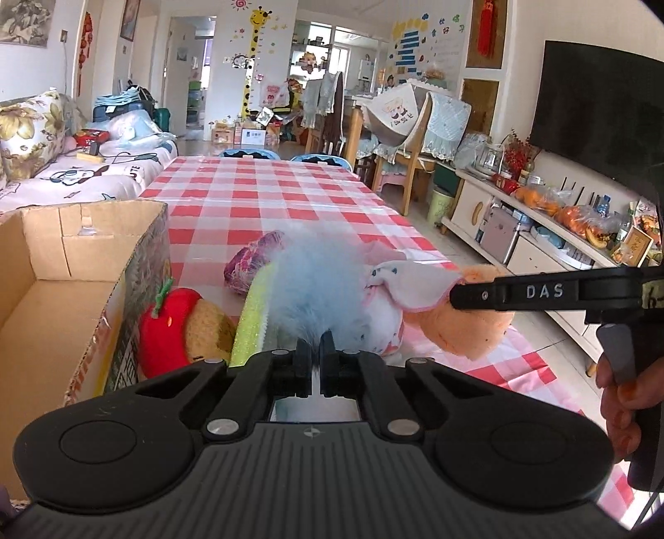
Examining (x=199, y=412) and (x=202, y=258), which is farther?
(x=202, y=258)

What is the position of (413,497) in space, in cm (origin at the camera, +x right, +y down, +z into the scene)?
(1.7, 3.9, 3.9)

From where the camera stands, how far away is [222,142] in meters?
3.42

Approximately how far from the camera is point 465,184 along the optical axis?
1546 mm

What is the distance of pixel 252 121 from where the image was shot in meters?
3.38

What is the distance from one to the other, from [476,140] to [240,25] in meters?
3.06

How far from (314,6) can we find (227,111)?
1.82 m

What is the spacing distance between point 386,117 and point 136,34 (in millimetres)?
2478

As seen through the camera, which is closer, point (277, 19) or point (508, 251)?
point (508, 251)

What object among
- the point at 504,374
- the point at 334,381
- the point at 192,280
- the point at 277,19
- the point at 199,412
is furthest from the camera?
the point at 277,19

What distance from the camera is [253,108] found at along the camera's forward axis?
3.33 meters

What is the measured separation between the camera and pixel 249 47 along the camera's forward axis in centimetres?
293.6

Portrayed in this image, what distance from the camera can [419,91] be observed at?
5.046ft

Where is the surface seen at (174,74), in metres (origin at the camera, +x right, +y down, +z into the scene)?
(-1.689, -2.362, 2.927)

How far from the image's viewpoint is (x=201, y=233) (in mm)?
382

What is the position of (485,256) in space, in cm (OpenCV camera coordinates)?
(87.0, -5.5, 138.9)

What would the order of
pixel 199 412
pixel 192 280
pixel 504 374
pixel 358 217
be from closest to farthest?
pixel 199 412 < pixel 504 374 < pixel 192 280 < pixel 358 217

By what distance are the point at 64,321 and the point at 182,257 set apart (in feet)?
0.50

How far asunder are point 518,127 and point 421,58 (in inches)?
51.15

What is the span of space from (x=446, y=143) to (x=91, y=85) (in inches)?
104.98

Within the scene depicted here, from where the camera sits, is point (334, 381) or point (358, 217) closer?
point (334, 381)

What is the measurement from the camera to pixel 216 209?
1.524ft

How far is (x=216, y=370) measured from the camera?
85 mm
